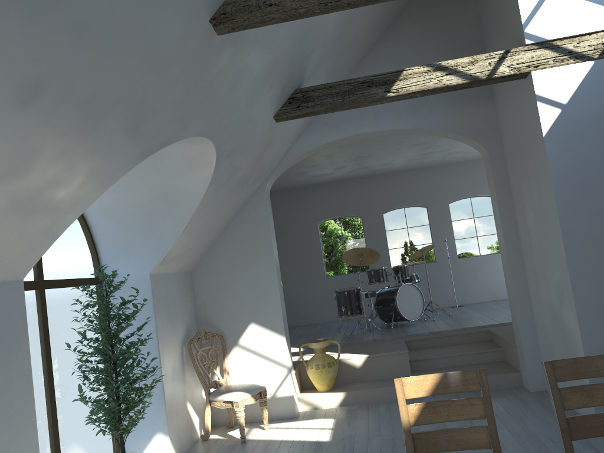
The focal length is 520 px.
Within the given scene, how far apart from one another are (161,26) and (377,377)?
16.9ft

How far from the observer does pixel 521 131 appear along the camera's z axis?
16.9 feet

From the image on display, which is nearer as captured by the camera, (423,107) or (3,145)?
(3,145)

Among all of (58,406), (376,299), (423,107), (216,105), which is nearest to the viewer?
(216,105)

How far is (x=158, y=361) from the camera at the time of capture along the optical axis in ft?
16.4

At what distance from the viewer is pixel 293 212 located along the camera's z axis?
37.2 ft

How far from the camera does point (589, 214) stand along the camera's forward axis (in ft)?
14.7

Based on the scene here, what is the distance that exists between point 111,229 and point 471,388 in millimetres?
3673

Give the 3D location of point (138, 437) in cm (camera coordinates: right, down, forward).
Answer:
(-155, 201, 497)

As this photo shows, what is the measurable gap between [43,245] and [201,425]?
3.40 meters

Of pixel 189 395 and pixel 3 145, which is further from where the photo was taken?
pixel 189 395

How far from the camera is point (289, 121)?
5.43 metres

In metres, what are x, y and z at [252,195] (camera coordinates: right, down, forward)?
(-0.59, -0.36, 6.16)

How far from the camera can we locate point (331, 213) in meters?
11.2

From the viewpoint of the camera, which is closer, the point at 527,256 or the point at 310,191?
the point at 527,256

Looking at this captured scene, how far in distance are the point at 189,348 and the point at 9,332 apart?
2722 mm

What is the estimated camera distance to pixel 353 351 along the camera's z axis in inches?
276

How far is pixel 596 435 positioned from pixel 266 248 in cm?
411

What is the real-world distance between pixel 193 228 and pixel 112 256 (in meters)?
0.82

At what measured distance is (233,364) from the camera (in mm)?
6081

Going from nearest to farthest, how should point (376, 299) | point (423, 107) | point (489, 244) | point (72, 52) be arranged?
1. point (72, 52)
2. point (423, 107)
3. point (376, 299)
4. point (489, 244)

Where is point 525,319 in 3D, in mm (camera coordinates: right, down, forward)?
(2433, 1013, 5701)

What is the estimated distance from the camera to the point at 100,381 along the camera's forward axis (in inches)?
176
